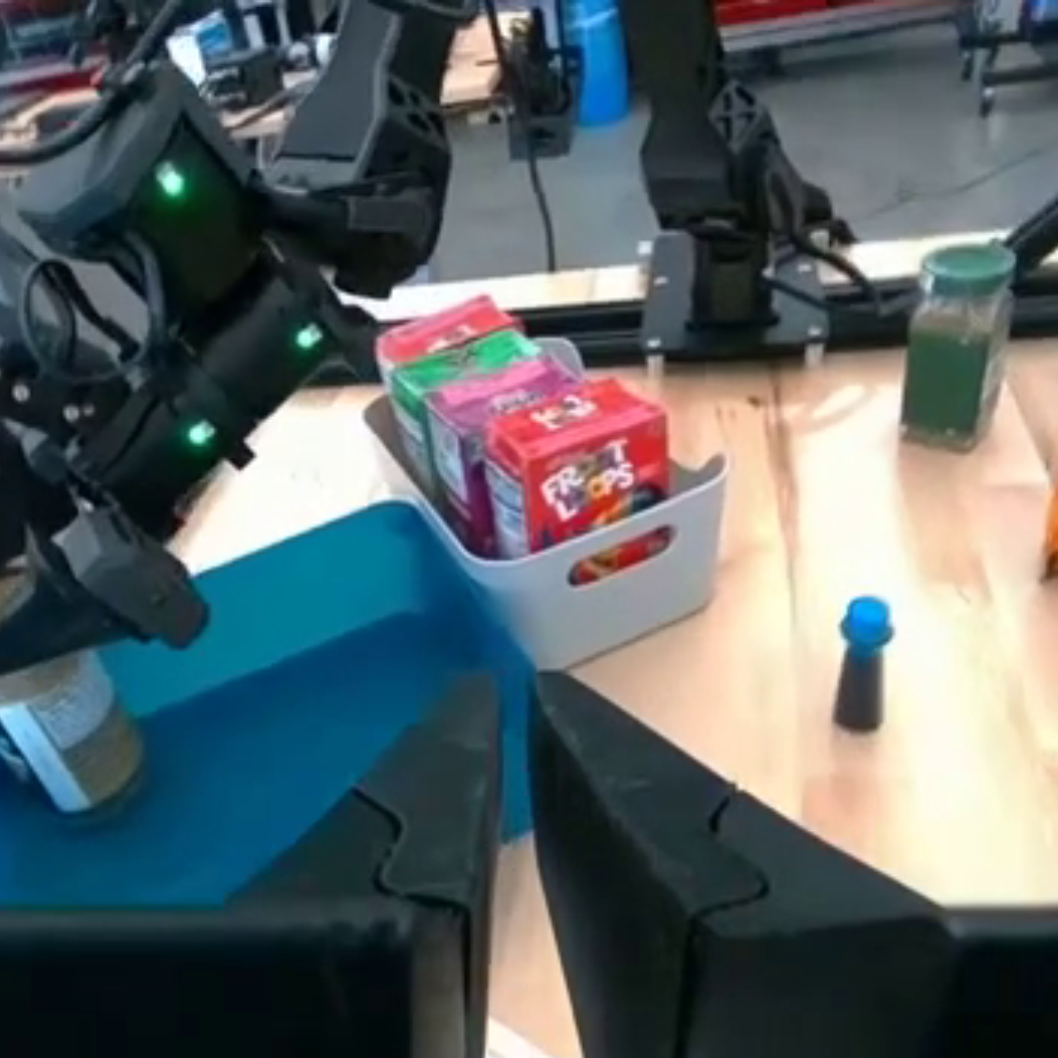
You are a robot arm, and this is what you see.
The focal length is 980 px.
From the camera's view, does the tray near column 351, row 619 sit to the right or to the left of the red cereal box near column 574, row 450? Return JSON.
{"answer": "left"}
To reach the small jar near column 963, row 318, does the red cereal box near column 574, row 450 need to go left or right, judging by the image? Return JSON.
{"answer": "right"}
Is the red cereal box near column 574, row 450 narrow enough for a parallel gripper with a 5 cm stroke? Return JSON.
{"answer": false}
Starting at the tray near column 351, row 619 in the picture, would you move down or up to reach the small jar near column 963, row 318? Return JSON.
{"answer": "up"}
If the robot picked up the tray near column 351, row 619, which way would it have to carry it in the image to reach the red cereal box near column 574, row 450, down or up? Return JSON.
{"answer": "up"}
